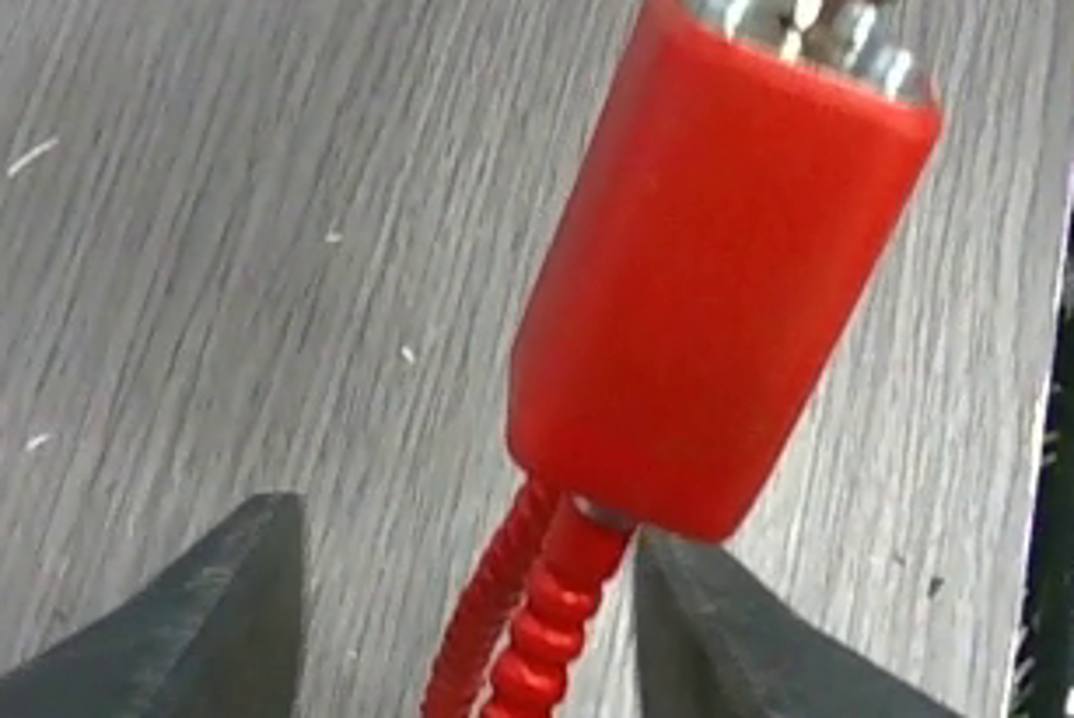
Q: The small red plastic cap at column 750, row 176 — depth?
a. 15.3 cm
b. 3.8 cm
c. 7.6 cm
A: c
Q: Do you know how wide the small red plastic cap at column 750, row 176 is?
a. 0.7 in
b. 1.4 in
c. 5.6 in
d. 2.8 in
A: a
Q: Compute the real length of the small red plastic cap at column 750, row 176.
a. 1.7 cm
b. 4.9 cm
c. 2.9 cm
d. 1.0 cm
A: c
